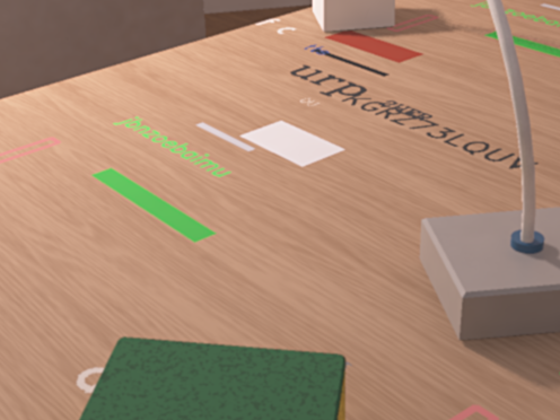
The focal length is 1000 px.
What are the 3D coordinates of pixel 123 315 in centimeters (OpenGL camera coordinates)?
(-8.2, -5.5, -52.1)

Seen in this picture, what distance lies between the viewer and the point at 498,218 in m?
0.545

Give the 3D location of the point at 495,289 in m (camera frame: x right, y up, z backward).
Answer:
(0.102, -0.038, -0.485)

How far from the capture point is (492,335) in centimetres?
49.5

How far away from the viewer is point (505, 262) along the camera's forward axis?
506mm

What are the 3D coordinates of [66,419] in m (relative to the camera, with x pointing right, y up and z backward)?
(-0.097, -0.095, -0.449)

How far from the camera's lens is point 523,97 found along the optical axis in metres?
0.463

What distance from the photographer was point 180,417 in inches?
15.49

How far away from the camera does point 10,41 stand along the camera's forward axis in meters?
1.732

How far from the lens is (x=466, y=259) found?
509 millimetres

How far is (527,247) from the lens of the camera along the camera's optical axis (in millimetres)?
511

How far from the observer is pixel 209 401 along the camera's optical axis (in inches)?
15.81
